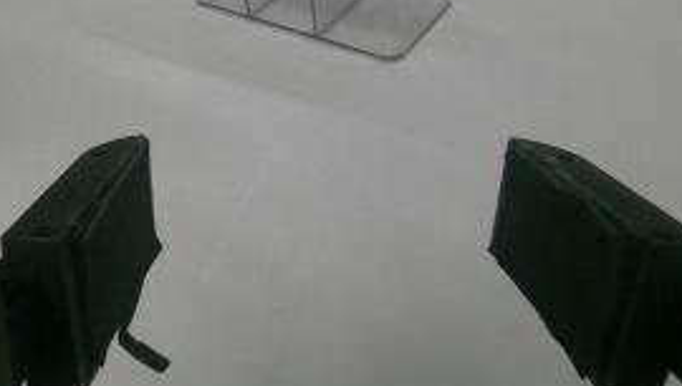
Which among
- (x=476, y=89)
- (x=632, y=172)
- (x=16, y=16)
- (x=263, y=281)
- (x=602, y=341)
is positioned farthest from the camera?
(x=16, y=16)

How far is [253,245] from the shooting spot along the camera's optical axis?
0.18 meters

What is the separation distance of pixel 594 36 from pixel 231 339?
19.9 cm

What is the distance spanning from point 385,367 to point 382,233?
0.04 metres

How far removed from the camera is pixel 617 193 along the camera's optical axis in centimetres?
8.4

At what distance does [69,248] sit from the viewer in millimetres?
67

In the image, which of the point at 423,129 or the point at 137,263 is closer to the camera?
the point at 137,263

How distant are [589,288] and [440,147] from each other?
13.3cm

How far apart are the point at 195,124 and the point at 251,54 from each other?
0.05m

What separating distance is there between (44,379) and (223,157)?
147 mm

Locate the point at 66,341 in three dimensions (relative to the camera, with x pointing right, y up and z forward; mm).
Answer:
(-36, -20, 69)

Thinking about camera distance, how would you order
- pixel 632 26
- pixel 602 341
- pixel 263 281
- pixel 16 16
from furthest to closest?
pixel 16 16, pixel 632 26, pixel 263 281, pixel 602 341

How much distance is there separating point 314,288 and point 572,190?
10.5 centimetres

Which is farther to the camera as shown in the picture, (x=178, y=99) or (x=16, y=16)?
(x=16, y=16)

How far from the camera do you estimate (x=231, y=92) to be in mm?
238

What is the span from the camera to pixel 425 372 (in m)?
0.16

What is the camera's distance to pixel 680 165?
19.8cm

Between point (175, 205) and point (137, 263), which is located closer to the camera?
point (137, 263)

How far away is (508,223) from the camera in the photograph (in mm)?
100

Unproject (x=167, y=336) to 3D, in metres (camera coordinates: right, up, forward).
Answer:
(-0.053, -0.044, 0.166)

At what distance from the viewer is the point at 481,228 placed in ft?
0.61

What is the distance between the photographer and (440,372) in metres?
0.16

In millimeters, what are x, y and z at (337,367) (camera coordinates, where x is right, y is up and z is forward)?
(-2, -49, 158)
